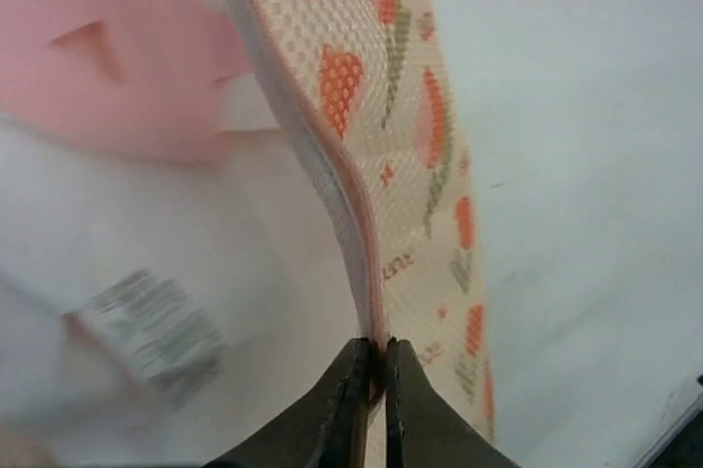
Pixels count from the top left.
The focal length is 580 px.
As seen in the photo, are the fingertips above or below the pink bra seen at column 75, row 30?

below

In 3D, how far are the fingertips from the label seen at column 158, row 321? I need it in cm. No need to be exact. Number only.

11

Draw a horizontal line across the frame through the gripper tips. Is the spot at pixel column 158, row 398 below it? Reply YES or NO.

YES

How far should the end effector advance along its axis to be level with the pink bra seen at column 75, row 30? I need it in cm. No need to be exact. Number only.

10

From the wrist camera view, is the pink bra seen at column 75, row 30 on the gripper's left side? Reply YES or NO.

YES

